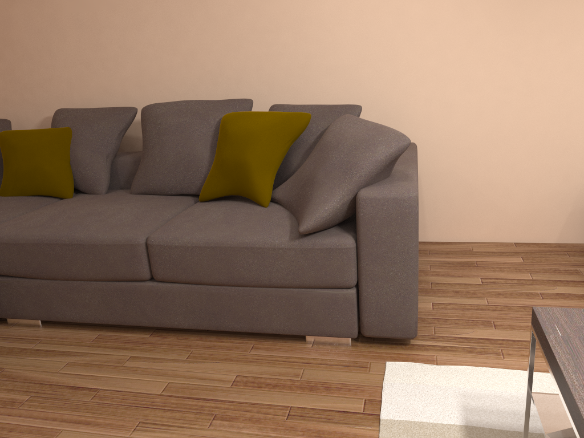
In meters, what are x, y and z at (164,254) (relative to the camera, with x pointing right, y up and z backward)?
(-0.62, -0.17, -2.44)

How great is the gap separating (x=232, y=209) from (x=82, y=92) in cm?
197

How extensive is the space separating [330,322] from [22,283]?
5.47 feet

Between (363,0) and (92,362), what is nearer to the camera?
(92,362)

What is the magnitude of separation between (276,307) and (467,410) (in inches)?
37.0

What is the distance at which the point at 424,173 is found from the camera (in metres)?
3.49

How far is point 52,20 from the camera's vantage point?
3750 millimetres

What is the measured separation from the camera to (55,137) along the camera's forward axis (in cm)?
339

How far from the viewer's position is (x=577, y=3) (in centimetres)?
298

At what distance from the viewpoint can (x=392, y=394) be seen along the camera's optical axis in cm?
203

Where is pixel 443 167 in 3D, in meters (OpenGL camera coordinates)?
(1.03, 0.35, -3.44)

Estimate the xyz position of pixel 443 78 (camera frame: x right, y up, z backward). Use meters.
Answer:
(0.98, 0.91, -3.27)

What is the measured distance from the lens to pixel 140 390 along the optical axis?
2187 mm

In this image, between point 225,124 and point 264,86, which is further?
point 264,86

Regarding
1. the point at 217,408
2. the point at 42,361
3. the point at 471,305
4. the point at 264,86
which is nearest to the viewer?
the point at 217,408

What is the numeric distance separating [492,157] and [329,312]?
175cm

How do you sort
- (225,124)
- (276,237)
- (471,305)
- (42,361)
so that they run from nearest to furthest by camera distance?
(276,237), (42,361), (471,305), (225,124)

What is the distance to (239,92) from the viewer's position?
11.8 feet

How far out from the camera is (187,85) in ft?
12.0

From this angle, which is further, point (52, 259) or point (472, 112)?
point (472, 112)

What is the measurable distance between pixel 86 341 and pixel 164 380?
2.04ft

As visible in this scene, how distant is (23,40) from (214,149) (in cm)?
201

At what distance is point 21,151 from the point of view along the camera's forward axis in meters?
3.34
